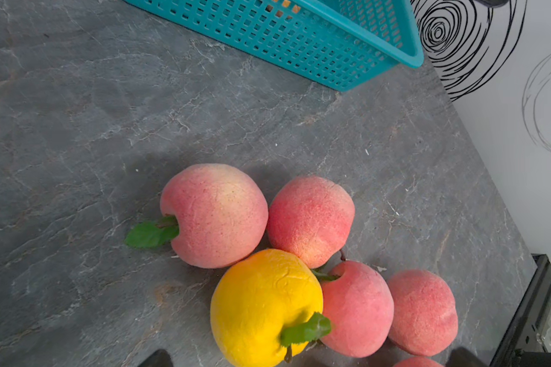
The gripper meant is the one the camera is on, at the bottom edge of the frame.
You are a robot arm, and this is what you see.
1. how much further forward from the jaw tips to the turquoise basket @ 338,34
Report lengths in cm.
26.9
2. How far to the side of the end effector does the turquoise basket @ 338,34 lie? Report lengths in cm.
3.0 right
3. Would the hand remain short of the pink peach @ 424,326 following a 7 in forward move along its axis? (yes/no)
no
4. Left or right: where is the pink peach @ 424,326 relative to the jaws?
right
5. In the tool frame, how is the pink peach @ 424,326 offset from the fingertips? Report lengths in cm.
10.8 right; 13.4 down; 12.7 forward
